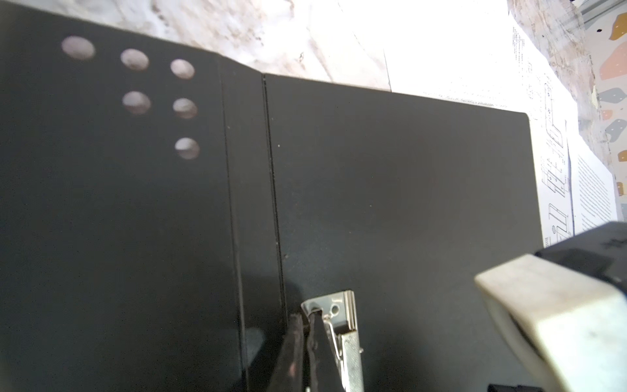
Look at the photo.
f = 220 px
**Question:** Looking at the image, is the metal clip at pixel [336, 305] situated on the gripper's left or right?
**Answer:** right

